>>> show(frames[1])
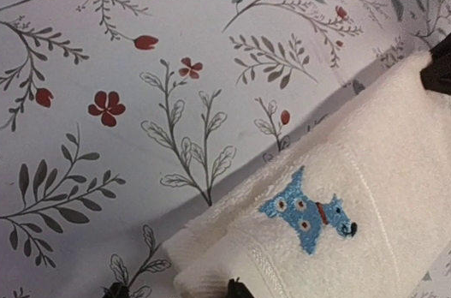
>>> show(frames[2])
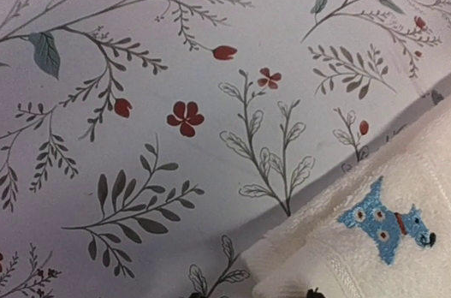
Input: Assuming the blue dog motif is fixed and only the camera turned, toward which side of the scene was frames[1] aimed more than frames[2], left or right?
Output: right
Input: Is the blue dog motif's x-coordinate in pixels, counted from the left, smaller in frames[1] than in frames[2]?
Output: yes
